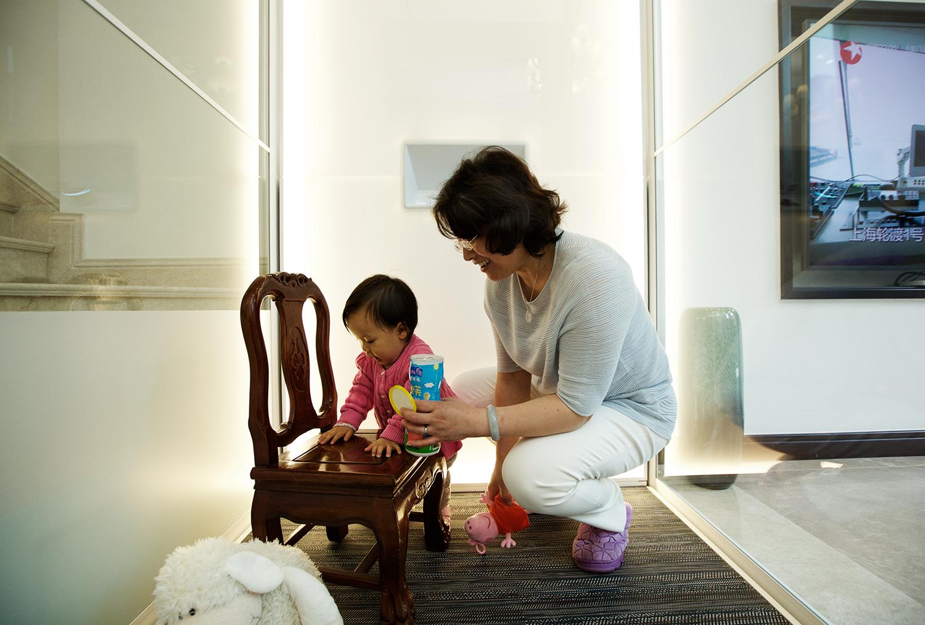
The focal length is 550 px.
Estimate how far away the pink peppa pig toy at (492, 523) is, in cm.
162.2
